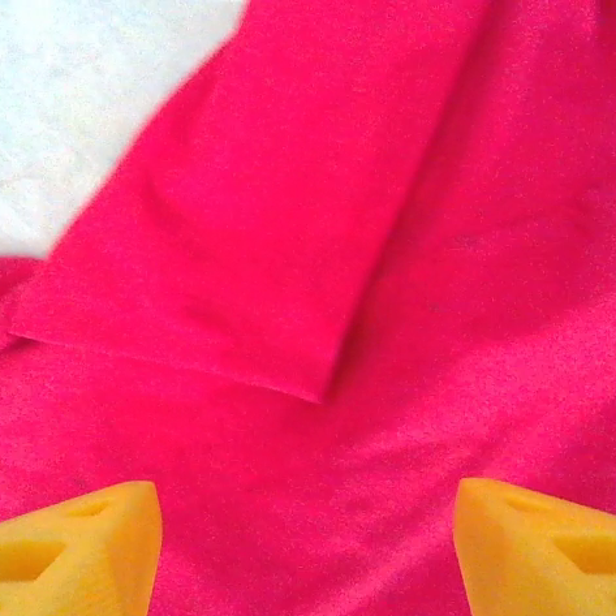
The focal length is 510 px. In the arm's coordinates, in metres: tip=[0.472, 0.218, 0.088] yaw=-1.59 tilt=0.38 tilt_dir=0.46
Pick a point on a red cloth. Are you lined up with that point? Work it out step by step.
Red cloth: pixel (403, 257)
Going straight down, the gripper lands at: (344, 398)
Gap right in the picture ≈ 0.017 m
Gap up in the picture ≈ 0.043 m
Picture right, in the arm's axes = (cos(yaw), sin(yaw)) = (cos(-1.59), sin(-1.59)) = (-0.019, -1.000)
Picture up, in the arm's axes = (-sin(yaw), cos(yaw)) = (1.000, -0.019)
Move = gap right × picture right + gap up × picture up = 0.017 × (-0.019, -1.000) + 0.043 × (1.000, -0.019) = (0.043, -0.018) m
Target = tip + move = (0.472, 0.218) + (0.043, -0.018) = (0.515, 0.200) m
Length of the move = √(0.043² + (-0.018)²) = 0.047 m
Lined up (within 0.02 m)? 0.047 ≥ 0.02, so no
